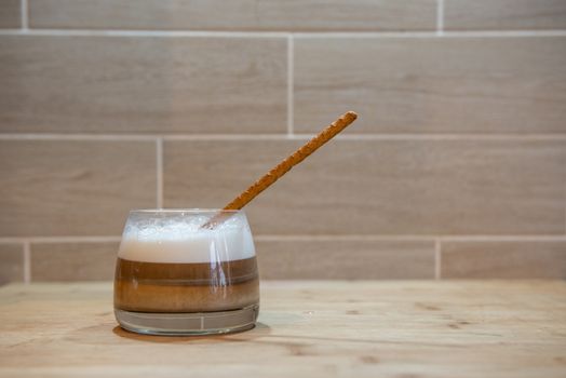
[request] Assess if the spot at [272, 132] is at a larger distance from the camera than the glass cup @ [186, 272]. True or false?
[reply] True
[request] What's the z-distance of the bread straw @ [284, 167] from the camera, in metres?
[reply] 0.555
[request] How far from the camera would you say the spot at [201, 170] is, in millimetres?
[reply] 811
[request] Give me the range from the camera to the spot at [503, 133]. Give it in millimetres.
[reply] 818
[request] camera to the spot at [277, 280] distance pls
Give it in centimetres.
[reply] 82.0
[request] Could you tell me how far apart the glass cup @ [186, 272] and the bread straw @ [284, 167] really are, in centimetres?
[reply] 8.8
